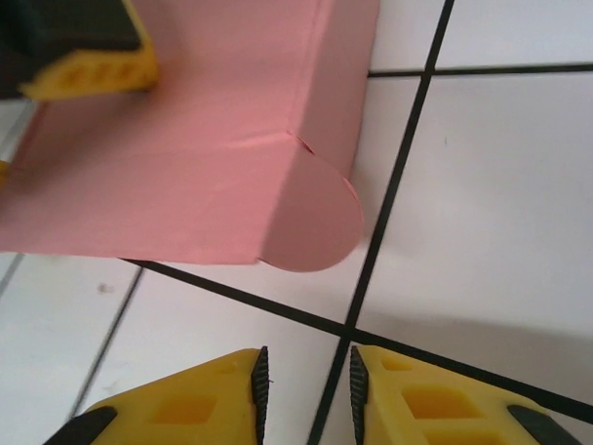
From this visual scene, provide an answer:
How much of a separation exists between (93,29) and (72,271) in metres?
0.126

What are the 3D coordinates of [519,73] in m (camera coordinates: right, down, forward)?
(0.075, -0.050, 0.128)

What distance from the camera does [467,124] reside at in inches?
5.09

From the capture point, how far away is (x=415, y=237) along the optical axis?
12.1cm

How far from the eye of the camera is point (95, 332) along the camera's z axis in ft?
0.546

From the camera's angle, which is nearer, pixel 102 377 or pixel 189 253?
pixel 189 253

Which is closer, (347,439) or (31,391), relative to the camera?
(347,439)

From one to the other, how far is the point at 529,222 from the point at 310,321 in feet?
0.235

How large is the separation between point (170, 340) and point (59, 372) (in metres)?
0.062

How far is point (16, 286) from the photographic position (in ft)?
0.679

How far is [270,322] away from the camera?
0.131 meters

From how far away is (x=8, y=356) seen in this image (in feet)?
0.610

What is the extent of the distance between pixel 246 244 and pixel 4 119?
31.9 centimetres

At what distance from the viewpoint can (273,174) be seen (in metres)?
0.103

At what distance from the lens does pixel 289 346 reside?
0.409ft

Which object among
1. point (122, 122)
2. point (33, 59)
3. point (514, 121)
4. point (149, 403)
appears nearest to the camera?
point (149, 403)

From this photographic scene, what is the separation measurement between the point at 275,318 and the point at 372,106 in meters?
0.088

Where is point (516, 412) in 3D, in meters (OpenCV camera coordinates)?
(0.035, 0.030, 0.060)

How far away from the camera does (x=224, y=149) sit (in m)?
0.116

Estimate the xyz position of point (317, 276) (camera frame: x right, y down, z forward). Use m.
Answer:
(0.007, 0.018, 0.131)

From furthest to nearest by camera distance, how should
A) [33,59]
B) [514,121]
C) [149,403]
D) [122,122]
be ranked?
1. [122,122]
2. [514,121]
3. [33,59]
4. [149,403]
